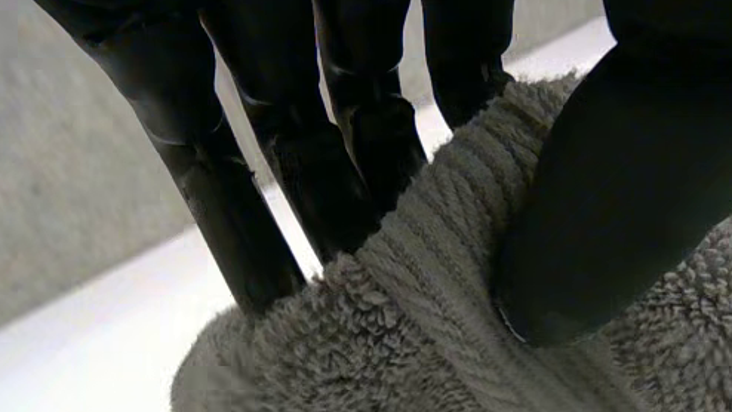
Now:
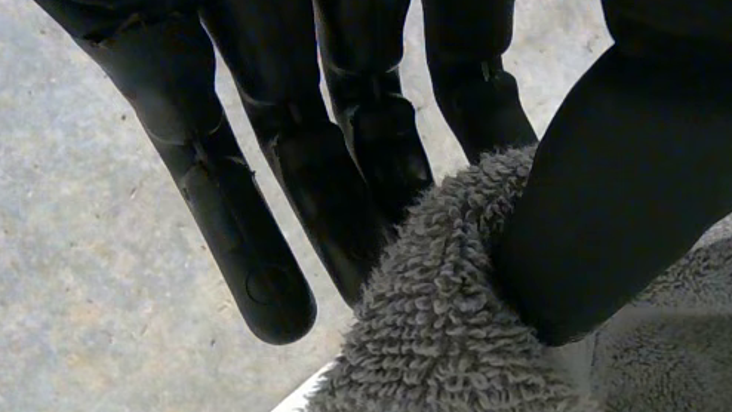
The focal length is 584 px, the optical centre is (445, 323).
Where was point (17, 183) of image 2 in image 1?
out of view
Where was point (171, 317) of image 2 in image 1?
out of view
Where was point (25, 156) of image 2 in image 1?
out of view
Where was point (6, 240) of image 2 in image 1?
out of view
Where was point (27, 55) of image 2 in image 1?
out of view
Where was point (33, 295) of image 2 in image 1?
out of view
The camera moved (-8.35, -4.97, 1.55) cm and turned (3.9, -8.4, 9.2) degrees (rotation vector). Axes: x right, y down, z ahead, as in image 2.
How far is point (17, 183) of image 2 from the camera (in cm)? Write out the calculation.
In image 1: out of view, so can't triangulate
Depth: about 50.5 cm
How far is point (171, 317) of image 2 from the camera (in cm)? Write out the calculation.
In image 1: out of view, so can't triangulate
Depth: about 58.3 cm
